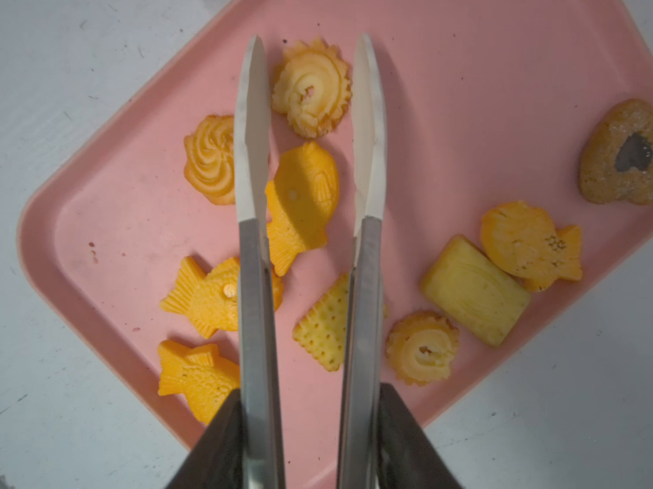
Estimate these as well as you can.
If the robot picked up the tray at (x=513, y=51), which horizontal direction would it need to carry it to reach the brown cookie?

right

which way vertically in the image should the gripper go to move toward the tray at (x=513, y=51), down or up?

up

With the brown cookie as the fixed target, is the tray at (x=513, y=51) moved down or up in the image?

down

